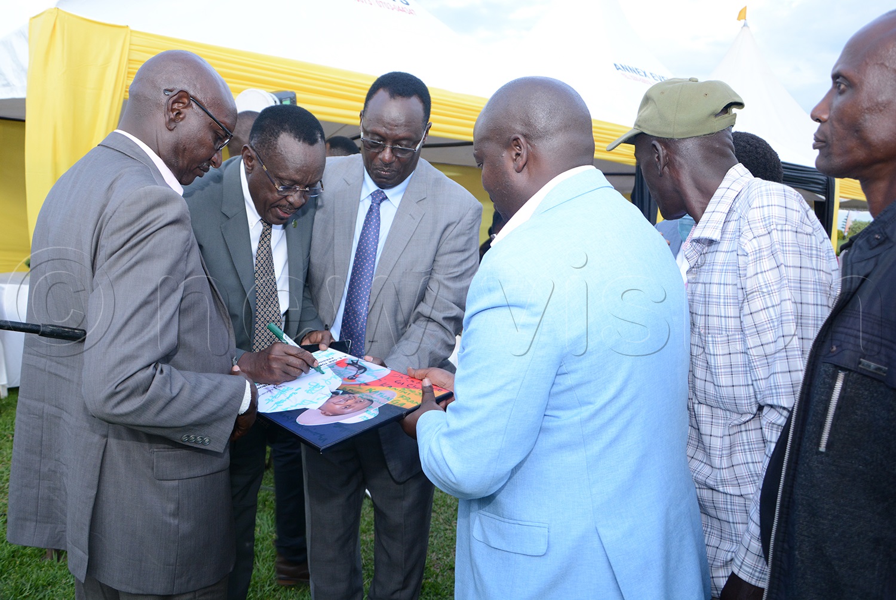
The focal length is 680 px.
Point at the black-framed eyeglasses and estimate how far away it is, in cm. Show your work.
Position in the image: (288, 188)
Opposite edges: (249, 147), (315, 197)
Apparent size = √((315 − 249)² + (197 − 147)²) = 83 px
Real size ≈ 16.9 cm
Depth = focal length × real size / apparent size = 680 × 16.9 / 83 = 138.5 cm
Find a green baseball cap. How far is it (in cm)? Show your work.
Position in the image: (684, 109)
Opposite edges: (607, 147), (739, 97)
Apparent size = √((739 − 607)² + (147 − 97)²) = 141 px
Real size ≈ 24.4 cm
Depth = focal length × real size / apparent size = 680 × 24.4 / 141 = 117.7 cm
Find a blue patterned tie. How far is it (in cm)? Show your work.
Position in the image: (363, 277)
Opposite edges: (352, 353), (377, 190)
Apparent size = √((377 − 352)² + (353 − 190)²) = 165 px
Real size ≈ 36.3 cm
Depth = focal length × real size / apparent size = 680 × 36.3 / 165 = 149.6 cm
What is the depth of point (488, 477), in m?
0.84
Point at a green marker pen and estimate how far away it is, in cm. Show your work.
Position in the image: (288, 341)
Opposite edges: (268, 323), (322, 372)
Apparent size = √((322 − 268)² + (372 − 323)²) = 73 px
Real size ≈ 14.4 cm
Depth = focal length × real size / apparent size = 680 × 14.4 / 73 = 134.1 cm
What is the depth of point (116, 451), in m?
1.00
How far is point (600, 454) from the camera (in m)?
0.84
